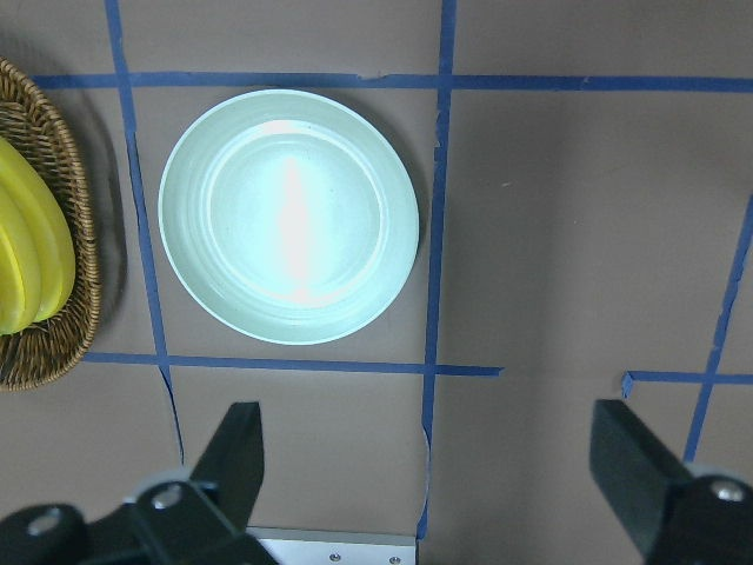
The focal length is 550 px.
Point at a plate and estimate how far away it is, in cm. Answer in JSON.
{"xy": [288, 211], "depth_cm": 42.8}
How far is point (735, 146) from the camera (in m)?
0.401
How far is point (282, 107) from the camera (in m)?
0.391
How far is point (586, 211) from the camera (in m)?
0.423
